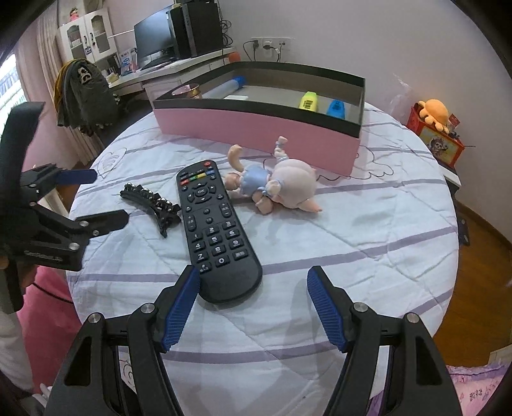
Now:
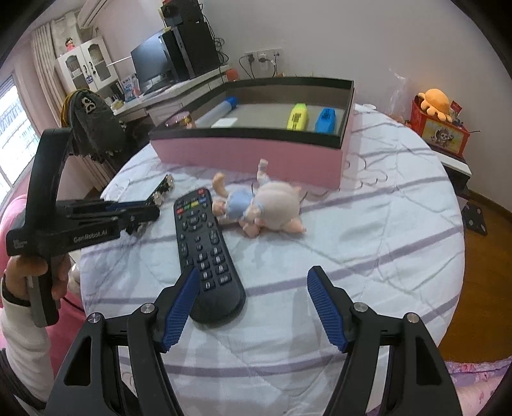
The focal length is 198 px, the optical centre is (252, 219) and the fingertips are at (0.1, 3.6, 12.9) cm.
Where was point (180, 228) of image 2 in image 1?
[185, 199]
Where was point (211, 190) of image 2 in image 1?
[220, 163]
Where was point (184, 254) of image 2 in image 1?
[192, 226]
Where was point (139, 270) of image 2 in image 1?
[136, 243]
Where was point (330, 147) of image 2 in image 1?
[347, 134]
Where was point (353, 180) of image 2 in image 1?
[362, 170]
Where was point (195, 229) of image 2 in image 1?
[203, 201]
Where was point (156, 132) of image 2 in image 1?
[160, 100]
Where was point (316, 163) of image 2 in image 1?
[331, 147]
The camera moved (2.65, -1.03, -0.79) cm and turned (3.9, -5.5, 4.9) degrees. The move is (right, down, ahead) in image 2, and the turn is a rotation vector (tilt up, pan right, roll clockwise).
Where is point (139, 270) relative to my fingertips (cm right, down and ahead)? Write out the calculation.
Match in image 1: (136, 243)
Lens distortion: too large to triangulate
Depth ≈ 16.9 cm
Right of the camera ≈ -11.3 cm
Down from the camera ≈ 5.1 cm
From the fingertips = (right, down, depth) − fingertips = (-11.3, 5.1, 16.9) − (0.1, 3.6, 12.9) = (-11.4, 1.5, 4.0) cm
If I closed now, would that point be between the fingertips? no
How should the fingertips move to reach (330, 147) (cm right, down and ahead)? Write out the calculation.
Match in image 1: (347, 134)
Lens distortion: too large to triangulate
Depth ≈ 15.1 cm
Right of the camera ≈ 6.6 cm
Down from the camera ≈ -6.2 cm
From the fingertips = (right, down, depth) − fingertips = (6.6, -6.2, 15.1) − (0.1, 3.6, 12.9) = (6.5, -9.8, 2.2) cm
If I closed now, would that point be between the fingertips? no
